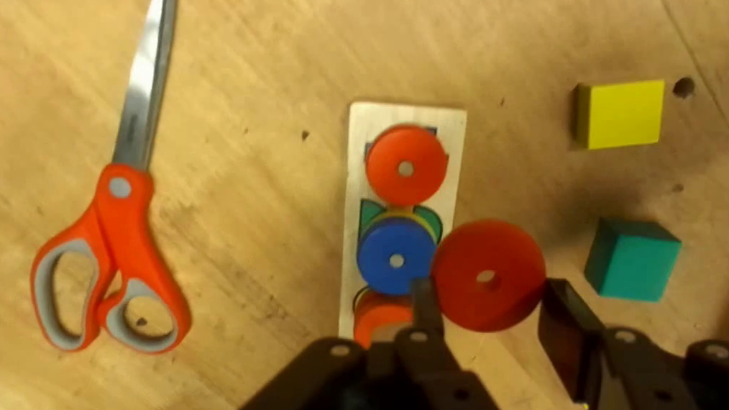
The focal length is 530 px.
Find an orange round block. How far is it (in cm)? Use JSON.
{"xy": [462, 258], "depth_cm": 16.2}
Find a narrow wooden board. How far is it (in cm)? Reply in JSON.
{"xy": [365, 116], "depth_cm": 24.2}
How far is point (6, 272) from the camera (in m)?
0.280
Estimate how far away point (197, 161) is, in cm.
25.7
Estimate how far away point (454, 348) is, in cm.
30.0
